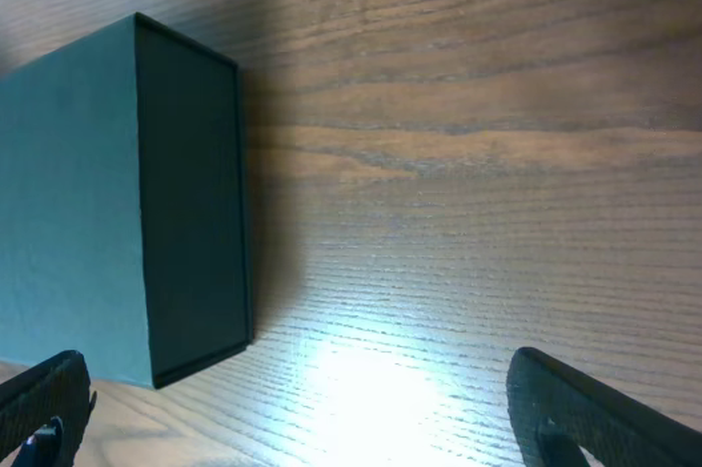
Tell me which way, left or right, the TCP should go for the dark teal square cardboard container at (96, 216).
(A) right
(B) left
B
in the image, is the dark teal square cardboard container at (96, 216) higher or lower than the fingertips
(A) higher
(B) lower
A
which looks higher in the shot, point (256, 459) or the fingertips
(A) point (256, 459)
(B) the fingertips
B
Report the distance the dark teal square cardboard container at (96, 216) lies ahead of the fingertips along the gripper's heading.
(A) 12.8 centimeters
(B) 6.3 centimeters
A
